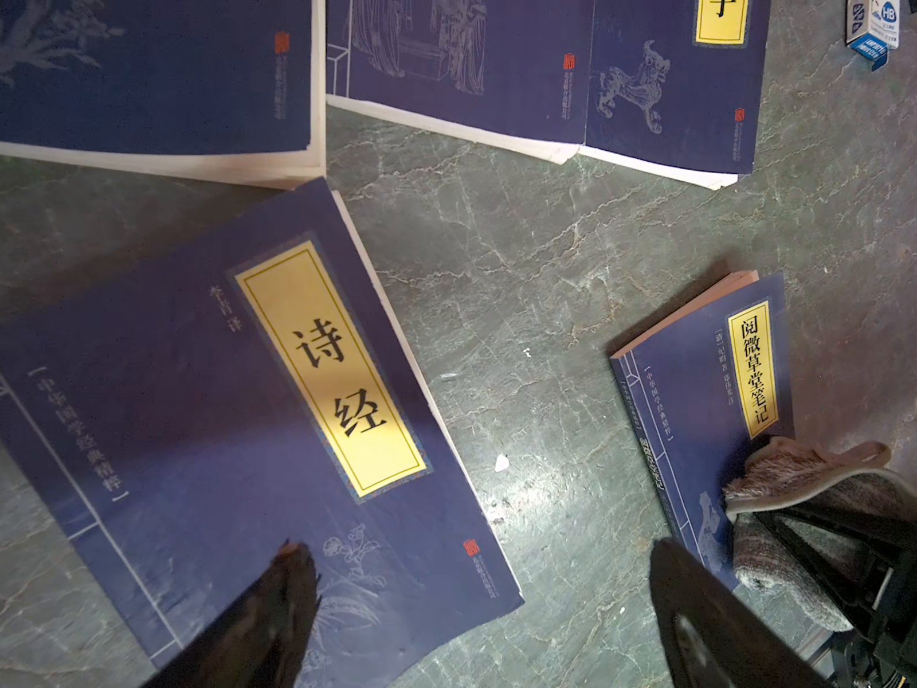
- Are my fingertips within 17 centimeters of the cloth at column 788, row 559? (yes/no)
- No
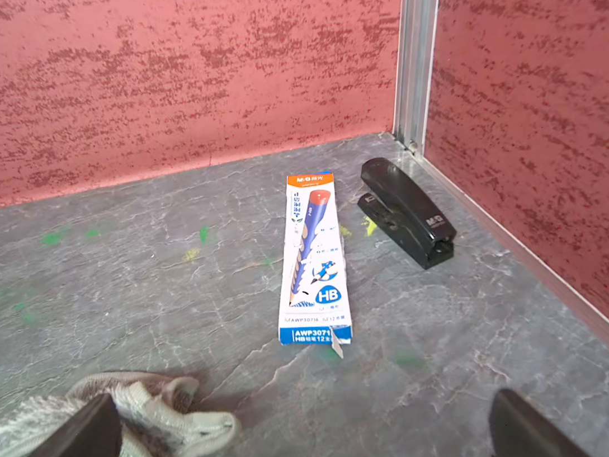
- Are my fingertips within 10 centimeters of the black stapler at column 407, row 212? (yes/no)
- No
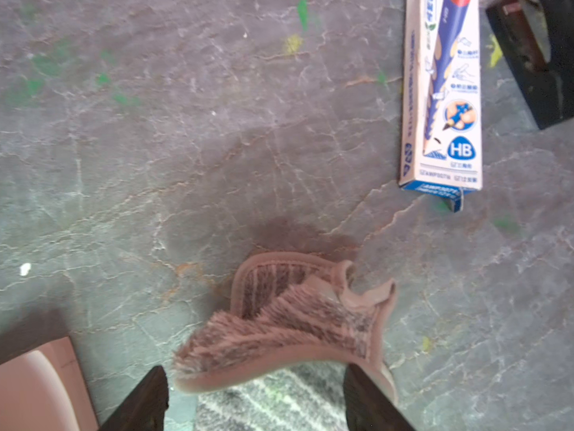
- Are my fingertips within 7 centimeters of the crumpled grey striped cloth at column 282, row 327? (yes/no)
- Yes
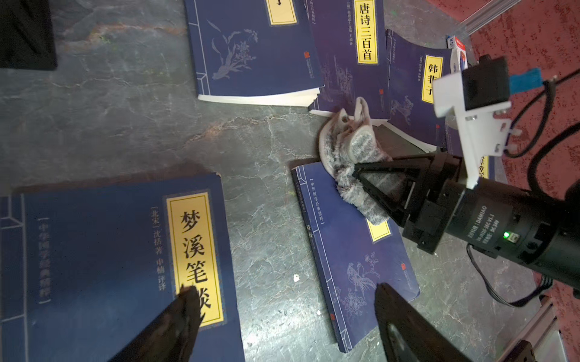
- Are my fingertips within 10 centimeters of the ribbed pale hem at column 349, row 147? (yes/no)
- No
